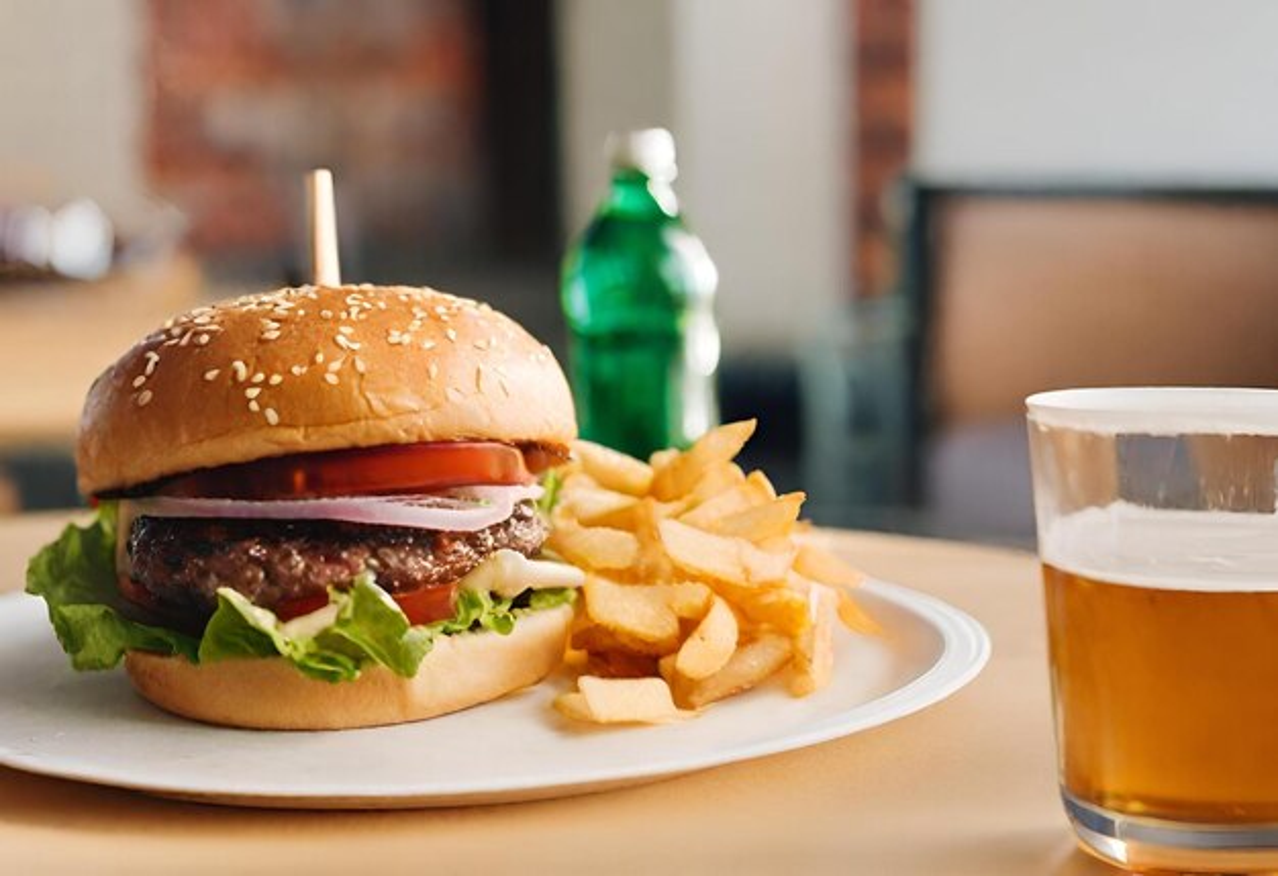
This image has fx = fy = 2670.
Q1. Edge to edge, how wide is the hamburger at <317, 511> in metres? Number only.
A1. 0.129

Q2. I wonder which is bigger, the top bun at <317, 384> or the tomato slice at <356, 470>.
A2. top bun

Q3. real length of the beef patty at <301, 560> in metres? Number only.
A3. 0.095

